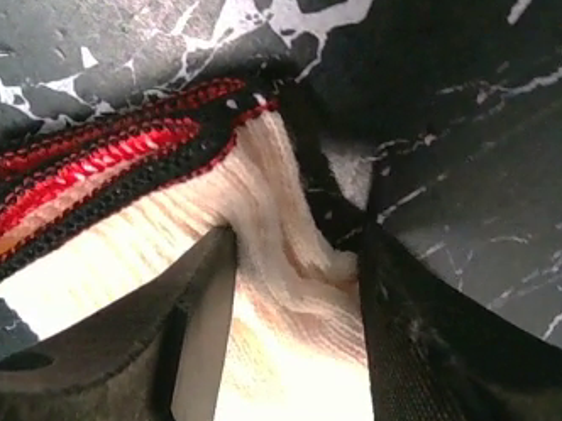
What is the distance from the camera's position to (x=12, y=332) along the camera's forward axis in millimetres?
188

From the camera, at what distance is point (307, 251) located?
0.469ft

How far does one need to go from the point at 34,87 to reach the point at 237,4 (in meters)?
0.05

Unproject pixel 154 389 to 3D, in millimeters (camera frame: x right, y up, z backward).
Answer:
(-11, -16, -63)

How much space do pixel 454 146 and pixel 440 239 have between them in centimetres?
2.4

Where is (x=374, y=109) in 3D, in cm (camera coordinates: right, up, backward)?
(1.9, 2.1, -13.4)

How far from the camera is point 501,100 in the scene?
0.424ft

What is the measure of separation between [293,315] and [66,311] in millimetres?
54

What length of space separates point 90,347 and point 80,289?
0.266 ft

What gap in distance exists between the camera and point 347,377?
0.17 metres

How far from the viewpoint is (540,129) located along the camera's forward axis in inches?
5.18

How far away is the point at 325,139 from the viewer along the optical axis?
5.49 inches

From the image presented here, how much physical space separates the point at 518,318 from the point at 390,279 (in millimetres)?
71

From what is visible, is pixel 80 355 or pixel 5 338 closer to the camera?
pixel 80 355

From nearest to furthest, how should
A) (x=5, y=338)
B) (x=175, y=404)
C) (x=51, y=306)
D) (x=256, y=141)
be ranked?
(x=175, y=404) < (x=256, y=141) < (x=51, y=306) < (x=5, y=338)

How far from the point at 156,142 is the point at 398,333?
0.06 metres

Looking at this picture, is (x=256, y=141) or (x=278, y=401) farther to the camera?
(x=278, y=401)

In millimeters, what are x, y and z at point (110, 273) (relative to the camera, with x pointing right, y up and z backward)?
(-38, -14, -153)

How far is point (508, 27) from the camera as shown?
0.12 meters

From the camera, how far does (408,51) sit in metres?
0.13

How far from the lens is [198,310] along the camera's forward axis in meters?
0.09

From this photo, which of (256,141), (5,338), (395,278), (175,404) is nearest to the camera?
(175,404)
